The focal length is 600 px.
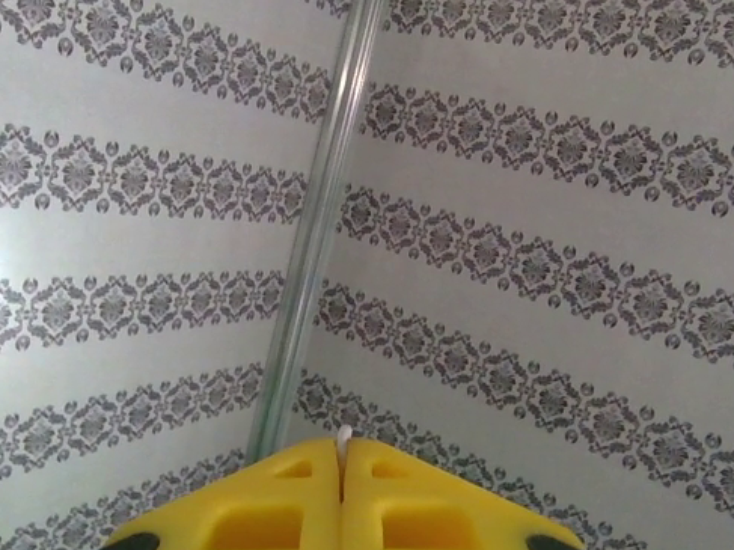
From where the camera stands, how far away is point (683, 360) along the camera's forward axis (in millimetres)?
594

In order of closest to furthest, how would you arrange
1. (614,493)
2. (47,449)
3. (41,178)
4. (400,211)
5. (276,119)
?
(41,178) < (47,449) < (614,493) < (276,119) < (400,211)

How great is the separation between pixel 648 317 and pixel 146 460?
1.926ft

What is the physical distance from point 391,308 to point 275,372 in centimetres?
20.1

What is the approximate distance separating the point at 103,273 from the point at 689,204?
1.895ft

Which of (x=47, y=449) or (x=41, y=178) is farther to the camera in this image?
(x=47, y=449)

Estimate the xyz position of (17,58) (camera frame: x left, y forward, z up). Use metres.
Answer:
(0.279, 0.450, 0.173)

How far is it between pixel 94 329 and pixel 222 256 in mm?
173

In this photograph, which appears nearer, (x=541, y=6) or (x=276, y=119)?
(x=541, y=6)

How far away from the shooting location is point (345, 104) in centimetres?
76.1

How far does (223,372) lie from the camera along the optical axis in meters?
0.774

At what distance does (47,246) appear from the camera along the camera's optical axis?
1.710ft

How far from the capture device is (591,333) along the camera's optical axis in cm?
63.8

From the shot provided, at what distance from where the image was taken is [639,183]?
60.3 cm

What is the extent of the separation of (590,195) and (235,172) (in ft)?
1.281

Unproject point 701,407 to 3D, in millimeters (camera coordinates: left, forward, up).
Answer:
(-322, 589, -128)

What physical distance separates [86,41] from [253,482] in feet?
1.722

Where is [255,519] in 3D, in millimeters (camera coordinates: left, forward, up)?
(14, 74, -30)

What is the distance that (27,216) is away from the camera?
49.7cm

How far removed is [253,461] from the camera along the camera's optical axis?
87.0 cm

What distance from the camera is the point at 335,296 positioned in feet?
2.658

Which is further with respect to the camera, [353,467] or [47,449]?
[47,449]

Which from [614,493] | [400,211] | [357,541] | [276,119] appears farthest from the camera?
[400,211]
